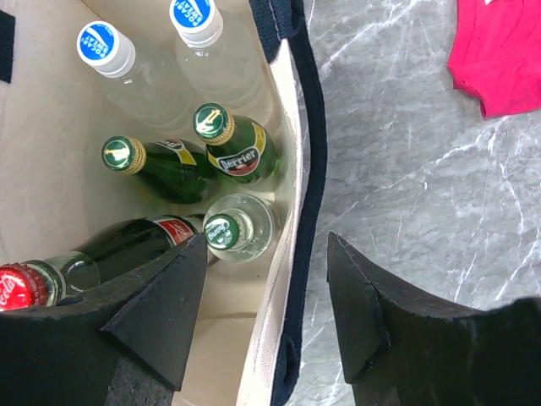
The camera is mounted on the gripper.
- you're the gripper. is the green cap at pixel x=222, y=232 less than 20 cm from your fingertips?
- Yes.
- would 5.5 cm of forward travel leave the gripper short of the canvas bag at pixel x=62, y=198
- Yes.
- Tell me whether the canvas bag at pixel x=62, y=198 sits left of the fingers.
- Yes.
